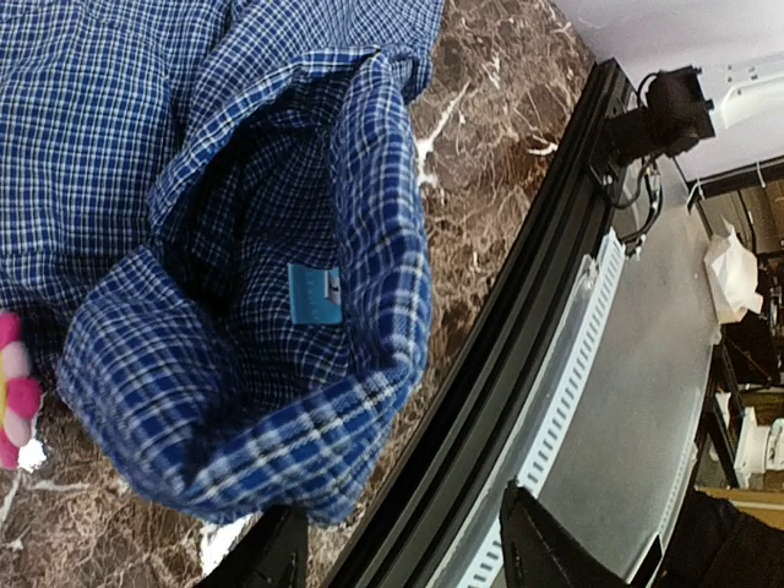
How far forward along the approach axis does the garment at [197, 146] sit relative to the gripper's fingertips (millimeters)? 81 millimeters.
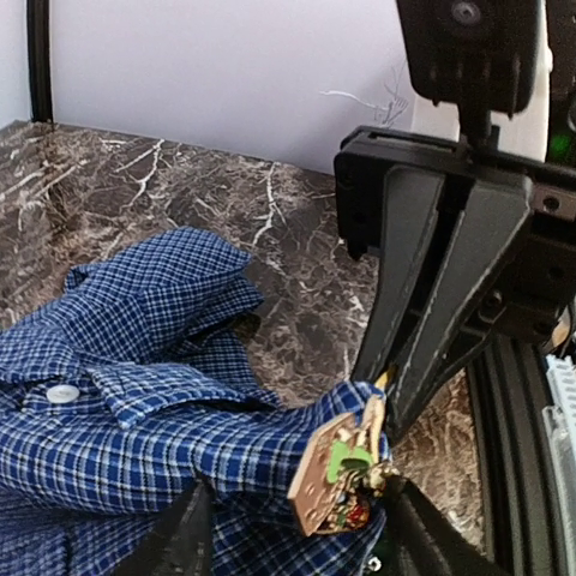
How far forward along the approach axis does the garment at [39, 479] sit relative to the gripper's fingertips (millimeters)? 23 millimeters.
